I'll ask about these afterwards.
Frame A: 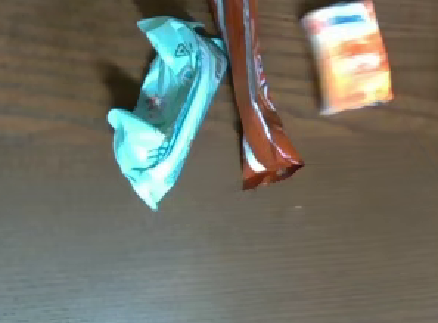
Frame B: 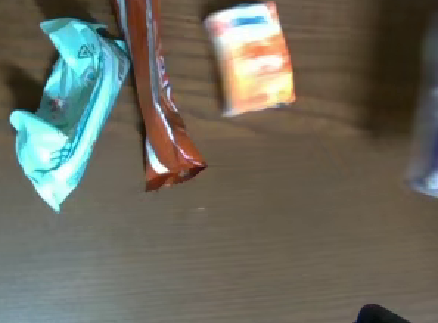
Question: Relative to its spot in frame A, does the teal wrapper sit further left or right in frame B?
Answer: left

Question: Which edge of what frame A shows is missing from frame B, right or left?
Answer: left

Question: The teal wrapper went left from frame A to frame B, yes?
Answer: yes

